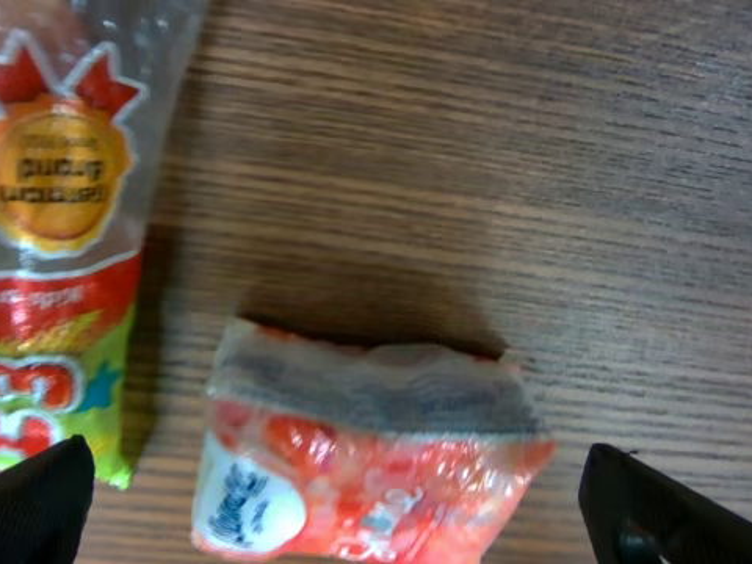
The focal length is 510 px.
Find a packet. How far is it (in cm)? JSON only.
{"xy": [378, 447], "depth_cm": 9.5}
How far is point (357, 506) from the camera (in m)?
0.101
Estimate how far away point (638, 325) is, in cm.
11.9
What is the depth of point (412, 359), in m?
0.113
